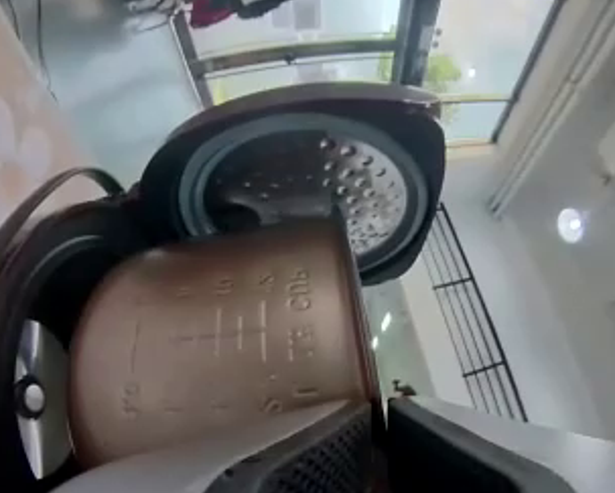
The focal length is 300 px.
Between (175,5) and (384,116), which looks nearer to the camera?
(384,116)

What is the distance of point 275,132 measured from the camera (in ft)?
0.724

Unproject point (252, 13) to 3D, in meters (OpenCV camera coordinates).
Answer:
(-0.534, -1.939, 2.270)

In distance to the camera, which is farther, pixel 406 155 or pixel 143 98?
pixel 143 98

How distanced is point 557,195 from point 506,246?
1364mm

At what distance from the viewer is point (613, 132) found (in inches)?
101.74

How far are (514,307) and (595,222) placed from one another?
205.9 cm

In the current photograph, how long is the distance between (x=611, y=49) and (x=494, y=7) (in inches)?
68.78

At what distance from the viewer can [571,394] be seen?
11.865 ft

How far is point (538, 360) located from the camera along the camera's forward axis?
3965mm

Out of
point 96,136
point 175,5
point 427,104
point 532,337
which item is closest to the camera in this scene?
point 427,104

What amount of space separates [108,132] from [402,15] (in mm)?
3534

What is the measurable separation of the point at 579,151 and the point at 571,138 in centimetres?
24.8

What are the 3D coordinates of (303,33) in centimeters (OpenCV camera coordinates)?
(-12.3, -223.0, 290.1)

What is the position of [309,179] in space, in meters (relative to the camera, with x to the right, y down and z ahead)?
(0.001, -0.044, 0.200)

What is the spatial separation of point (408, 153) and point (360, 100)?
64 millimetres

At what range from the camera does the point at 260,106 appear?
202mm

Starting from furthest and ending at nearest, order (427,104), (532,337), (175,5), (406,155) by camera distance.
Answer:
(532,337) > (175,5) > (406,155) > (427,104)

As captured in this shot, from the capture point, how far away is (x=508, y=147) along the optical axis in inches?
166.60

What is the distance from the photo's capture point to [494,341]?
4.187m

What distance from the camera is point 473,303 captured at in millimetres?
4519

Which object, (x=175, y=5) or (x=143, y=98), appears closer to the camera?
(x=175, y=5)

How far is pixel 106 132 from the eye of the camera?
3327 mm
